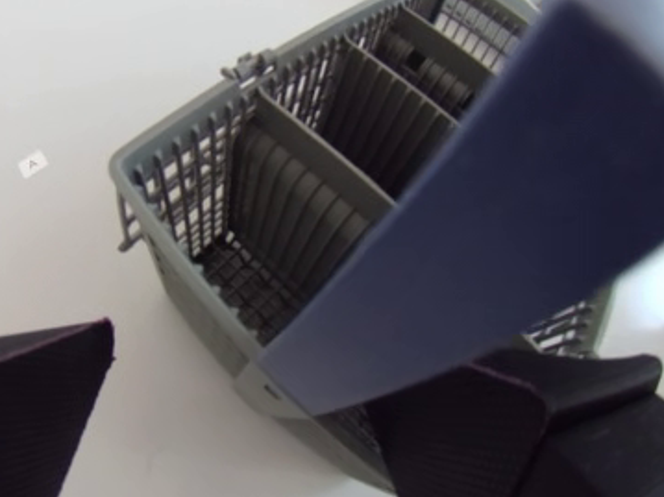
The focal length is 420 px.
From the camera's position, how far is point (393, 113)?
185 millimetres

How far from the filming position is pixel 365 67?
0.575 feet

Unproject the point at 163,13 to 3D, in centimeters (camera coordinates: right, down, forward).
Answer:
(-13.0, -19.5, 28.7)

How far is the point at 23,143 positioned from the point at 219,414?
21.1cm

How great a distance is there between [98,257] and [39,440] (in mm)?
164

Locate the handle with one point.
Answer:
(524,163)

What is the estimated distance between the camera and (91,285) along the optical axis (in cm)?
19.4

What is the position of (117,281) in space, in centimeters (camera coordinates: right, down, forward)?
(-11.2, 1.9, 20.0)

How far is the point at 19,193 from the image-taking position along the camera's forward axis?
7.85 inches

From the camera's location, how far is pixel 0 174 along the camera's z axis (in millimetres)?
199

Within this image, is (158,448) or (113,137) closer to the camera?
(158,448)

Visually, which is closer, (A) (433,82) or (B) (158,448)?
(B) (158,448)

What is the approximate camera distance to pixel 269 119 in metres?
0.148

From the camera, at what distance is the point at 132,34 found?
27.0cm

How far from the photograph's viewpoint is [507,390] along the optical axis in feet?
0.191

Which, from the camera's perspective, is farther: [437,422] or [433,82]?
[433,82]

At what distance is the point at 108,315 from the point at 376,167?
0.514 feet

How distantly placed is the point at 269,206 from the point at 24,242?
14.7 centimetres
